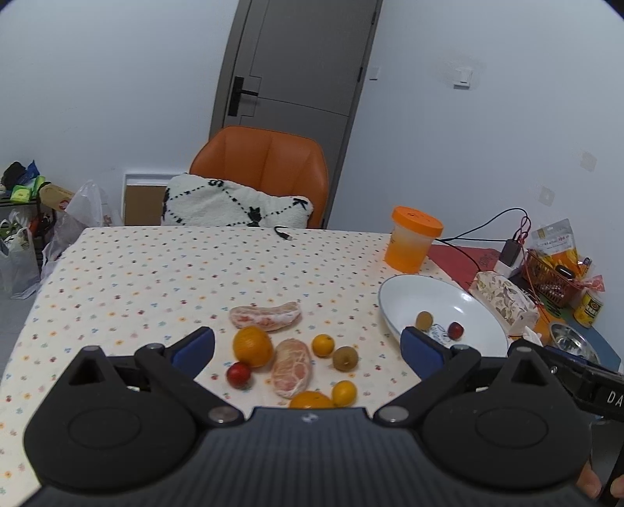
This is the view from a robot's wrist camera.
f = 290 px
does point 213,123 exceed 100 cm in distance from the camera Yes
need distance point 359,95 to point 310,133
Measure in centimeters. Straight line: 42.0 cm.
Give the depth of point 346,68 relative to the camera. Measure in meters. 1.523 m, roughly.
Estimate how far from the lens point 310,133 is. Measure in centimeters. Roughly 168.6 cm from the viewpoint.
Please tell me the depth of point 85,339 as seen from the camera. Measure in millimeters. It's roughly 231 mm from the lens.
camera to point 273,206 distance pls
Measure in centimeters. That's 89.0 cm.
